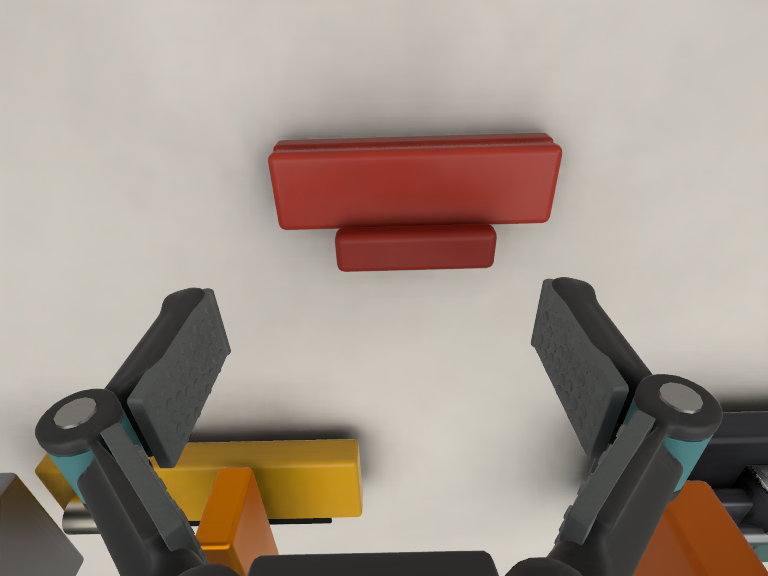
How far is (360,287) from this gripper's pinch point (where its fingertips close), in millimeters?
74

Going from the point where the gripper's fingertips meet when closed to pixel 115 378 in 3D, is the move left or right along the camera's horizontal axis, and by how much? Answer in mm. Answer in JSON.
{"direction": "left", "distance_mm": 59}

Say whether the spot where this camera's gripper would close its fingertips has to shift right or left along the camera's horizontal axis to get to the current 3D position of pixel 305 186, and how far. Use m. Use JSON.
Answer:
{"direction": "left", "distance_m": 0.027}

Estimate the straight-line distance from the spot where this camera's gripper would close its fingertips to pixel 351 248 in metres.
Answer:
0.035

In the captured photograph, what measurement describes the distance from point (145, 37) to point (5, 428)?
0.249m

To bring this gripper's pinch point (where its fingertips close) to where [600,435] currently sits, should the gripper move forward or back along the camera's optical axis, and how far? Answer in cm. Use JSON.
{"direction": "back", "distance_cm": 3.6}

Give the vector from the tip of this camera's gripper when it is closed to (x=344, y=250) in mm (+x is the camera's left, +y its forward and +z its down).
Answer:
(13, 25, -22)

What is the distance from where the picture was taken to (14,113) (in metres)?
0.165

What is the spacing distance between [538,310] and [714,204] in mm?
117

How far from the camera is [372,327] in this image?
0.729ft

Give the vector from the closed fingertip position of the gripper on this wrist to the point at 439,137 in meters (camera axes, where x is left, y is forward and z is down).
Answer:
(-0.023, 0.030, -0.065)

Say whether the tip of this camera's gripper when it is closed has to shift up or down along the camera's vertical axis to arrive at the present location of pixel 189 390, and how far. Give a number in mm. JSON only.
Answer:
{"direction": "down", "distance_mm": 18}

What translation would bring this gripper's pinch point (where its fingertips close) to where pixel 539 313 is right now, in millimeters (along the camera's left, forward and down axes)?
(-48, -4, -1)

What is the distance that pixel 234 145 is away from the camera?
172 mm

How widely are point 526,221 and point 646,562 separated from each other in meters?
0.171

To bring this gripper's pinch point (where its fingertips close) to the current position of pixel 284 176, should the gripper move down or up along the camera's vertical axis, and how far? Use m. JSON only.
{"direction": "up", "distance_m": 0.048}

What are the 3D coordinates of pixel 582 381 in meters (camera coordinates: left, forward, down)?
(-0.047, 0.105, 0.022)

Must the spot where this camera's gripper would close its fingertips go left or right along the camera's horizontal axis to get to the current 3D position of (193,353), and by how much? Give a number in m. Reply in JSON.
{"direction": "left", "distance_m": 0.049}

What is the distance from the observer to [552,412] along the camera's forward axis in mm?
258

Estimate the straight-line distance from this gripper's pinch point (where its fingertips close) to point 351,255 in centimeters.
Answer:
3.5
